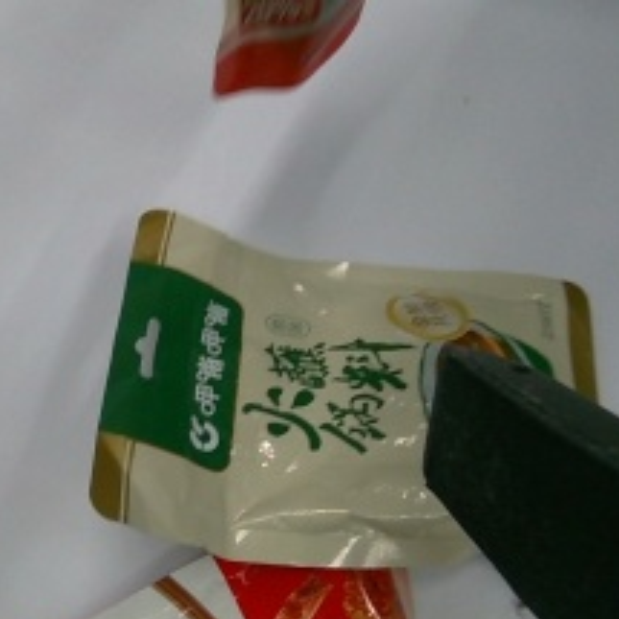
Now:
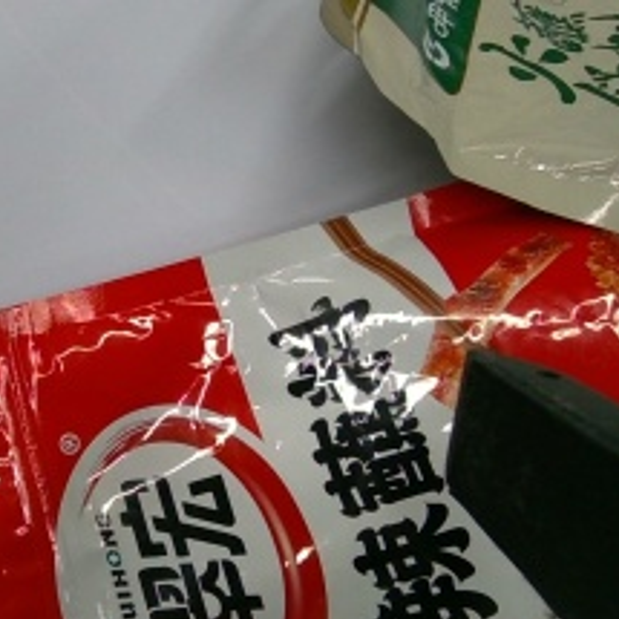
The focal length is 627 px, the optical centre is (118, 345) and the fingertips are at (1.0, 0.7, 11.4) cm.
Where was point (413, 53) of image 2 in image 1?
[181, 463]
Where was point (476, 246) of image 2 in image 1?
[264, 595]
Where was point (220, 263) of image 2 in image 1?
out of view
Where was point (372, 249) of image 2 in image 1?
[195, 598]
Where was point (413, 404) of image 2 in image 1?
out of view
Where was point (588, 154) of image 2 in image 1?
[329, 507]
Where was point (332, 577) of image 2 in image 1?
out of view
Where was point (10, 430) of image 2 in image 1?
out of view
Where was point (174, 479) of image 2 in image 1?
out of view
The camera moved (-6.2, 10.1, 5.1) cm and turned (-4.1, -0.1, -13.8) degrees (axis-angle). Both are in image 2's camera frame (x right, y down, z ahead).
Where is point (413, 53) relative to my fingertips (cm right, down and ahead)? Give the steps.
In image 1: (181, 463)
Lens distortion: small
With the camera's turn undone = (181, 463) rotated by (4.1, 0.1, 13.8) degrees = (157, 429)
Disparity in y = 429 − 53 = 376 px
Pixels from centre = 429 − 345 = 84 px
Depth = (focal length × move down − pixels from centre × move ahead) ÷ disparity = (627 × 10.1 − 84 × 5.1) ÷ 376 = (6332.7 − 428.4) ÷ 376 = 5904.3 ÷ 376 = 15.7 cm
Right of the camera = (x − centre x) × depth ÷ focal length = (413 − 118) × 15.7 ÷ 627 = 7.4 cm
Down from the camera = (y − centre y) × depth ÷ focal length = (53 − 345) × 15.7 ÷ 627 = -7.3 cm
From the fingertips = (right, down, depth) − fingertips = (7.4, -7.3, 15.7) − (1.0, 0.7, 11.4) = (6.4, -8.0, 4.3) cm
Is that point where the fingertips would close? no
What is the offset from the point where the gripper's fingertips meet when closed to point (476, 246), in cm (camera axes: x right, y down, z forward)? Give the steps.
In image 1: (264, 595)
Lens distortion: small
With the camera's turn undone = (264, 595) rotated by (4.1, 0.1, 13.8) degrees = (204, 571)
Disparity in y = 571 − 246 = 325 px
Pixels from centre = 571 − 345 = 226 px
Depth = (focal length × move down − pixels from centre × move ahead) ÷ disparity = (627 × 10.1 − 226 × 5.1) ÷ 325 = (6332.7 − 1152.6) ÷ 325 = 5180.1 ÷ 325 = 15.9 cm
Right of the camera ≈ 9.2 cm
Down from the camera ≈ -2.6 cm
From the fingertips = (right, down, depth) − fingertips = (9.2, -2.6, 15.9) − (1.0, 0.7, 11.4) = (8.2, -3.3, 4.5) cm
Is that point where the fingertips would close? no
